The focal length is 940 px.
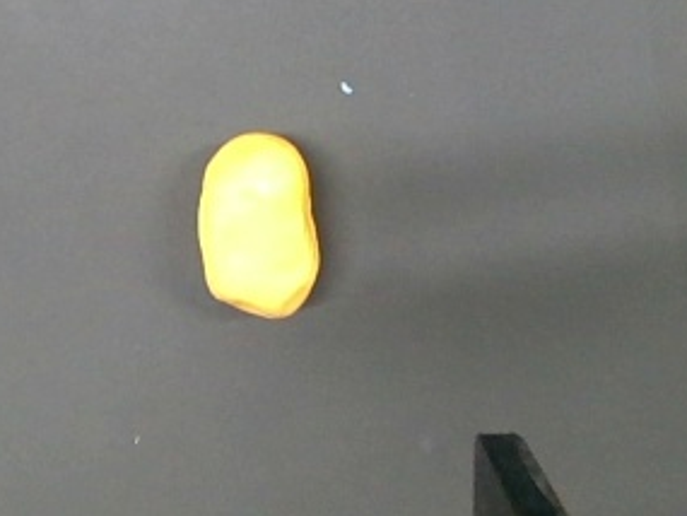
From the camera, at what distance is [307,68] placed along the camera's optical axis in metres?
0.470

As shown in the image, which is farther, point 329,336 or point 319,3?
point 329,336

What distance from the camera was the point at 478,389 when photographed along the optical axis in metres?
0.521

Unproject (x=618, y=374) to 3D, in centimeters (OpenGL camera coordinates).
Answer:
(14.6, -6.1, -52.4)

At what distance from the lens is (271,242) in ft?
1.493

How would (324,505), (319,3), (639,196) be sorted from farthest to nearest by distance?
(324,505)
(639,196)
(319,3)

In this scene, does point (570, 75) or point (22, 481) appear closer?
point (570, 75)

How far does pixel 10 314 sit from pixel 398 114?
231 mm

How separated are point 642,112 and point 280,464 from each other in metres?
0.268

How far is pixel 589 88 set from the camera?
0.482 m

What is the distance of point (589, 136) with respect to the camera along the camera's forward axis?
48.9 cm

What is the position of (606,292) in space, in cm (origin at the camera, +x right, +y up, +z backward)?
(13.8, -1.7, -51.2)

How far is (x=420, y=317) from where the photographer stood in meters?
0.509

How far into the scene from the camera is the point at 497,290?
50.8 cm

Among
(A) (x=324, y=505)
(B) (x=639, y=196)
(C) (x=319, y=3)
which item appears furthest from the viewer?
(A) (x=324, y=505)

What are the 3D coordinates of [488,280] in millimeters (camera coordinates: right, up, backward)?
(75, -11, -506)

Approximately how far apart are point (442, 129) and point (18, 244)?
0.230m

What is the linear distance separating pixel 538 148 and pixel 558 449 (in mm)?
166

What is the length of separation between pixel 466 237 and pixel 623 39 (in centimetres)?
12.8

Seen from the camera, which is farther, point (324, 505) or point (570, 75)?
point (324, 505)

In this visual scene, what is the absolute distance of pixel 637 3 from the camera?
473 millimetres

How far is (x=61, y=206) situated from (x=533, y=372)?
0.266m

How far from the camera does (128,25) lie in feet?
1.499
